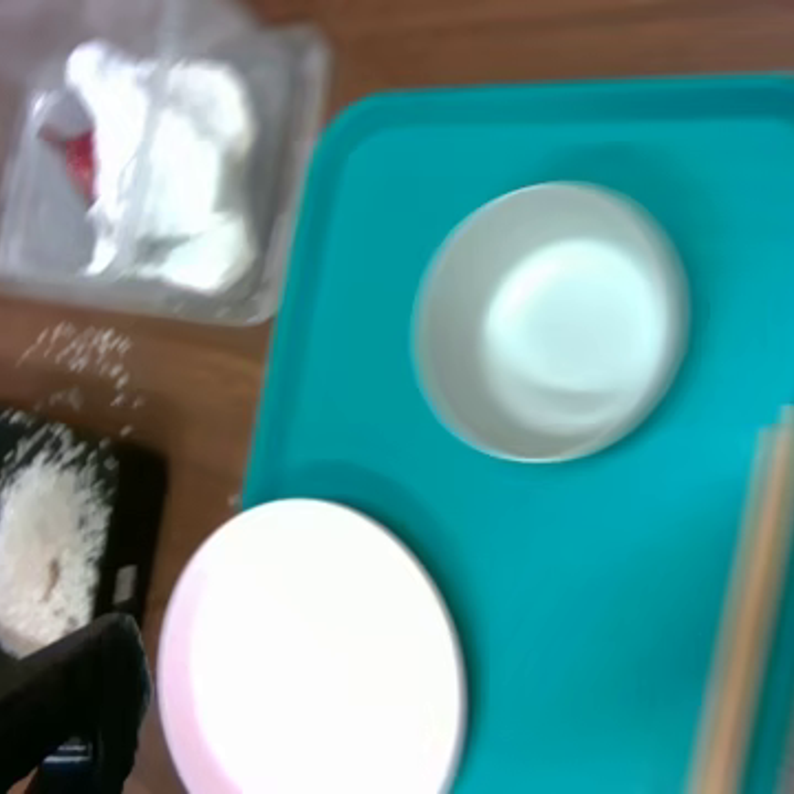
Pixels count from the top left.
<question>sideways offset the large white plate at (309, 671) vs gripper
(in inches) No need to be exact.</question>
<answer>4 inches left</answer>
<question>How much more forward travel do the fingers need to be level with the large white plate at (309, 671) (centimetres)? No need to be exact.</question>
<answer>22 centimetres</answer>
